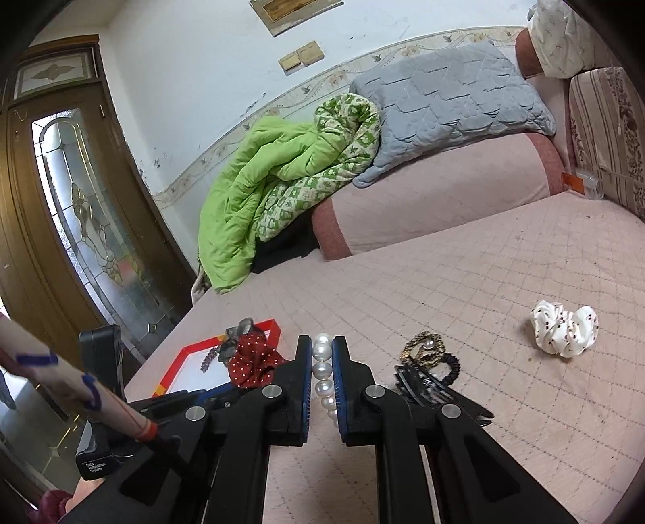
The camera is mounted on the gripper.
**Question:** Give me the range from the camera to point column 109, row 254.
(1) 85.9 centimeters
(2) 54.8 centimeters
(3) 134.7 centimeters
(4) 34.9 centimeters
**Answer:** 1

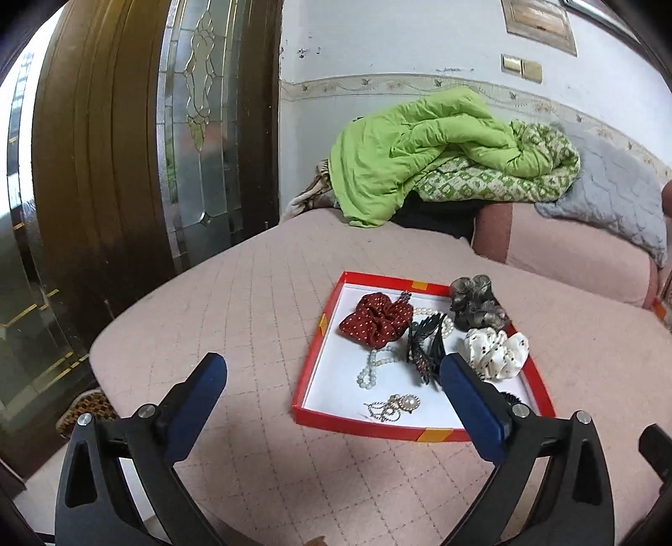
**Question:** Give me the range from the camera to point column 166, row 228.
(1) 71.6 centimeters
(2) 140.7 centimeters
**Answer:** 1

